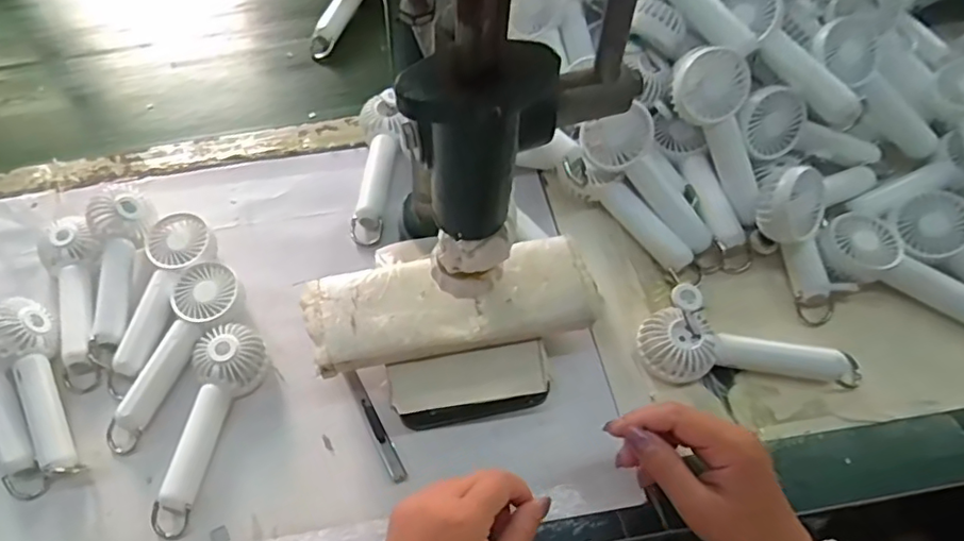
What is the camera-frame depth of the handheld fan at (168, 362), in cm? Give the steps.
Edges: (229, 268), (107, 438)
Physical span parallel to the image plane ≈ 16.6 cm
Span in pixels = √((229 − 107)² + (438 − 268)²) = 209 px
Focal length ≈ 600 px
Distance from the camera = focal length × physical span / span in pixels = 600 × 16.6 / 209 = 47.7 cm
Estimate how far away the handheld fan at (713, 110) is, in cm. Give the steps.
Edges: (731, 49), (743, 224)
Physical span parallel to the image plane ≈ 14.4 cm
Span in pixels = √((743 − 731)² + (224 − 49)²) = 175 px
Distance from the camera = focal length × physical span / span in pixels = 600 × 14.4 / 175 = 49.4 cm
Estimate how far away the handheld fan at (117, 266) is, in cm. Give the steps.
Edges: (132, 192), (92, 354)
Physical span parallel to the image plane ≈ 14.5 cm
Span in pixels = √((132 − 92)² + (354 − 192)²) = 167 px
Distance from the camera = focal length × physical span / span in pixels = 600 × 14.5 / 167 = 52.1 cm
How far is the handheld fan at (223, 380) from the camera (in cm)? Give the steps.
Edges: (252, 328), (153, 528)
Physical span parallel to the image plane ≈ 17.0 cm
Span in pixels = √((252 − 153)² + (528 − 328)²) = 223 px
Distance from the camera = focal length × physical span / span in pixels = 600 × 17.0 / 223 = 45.7 cm
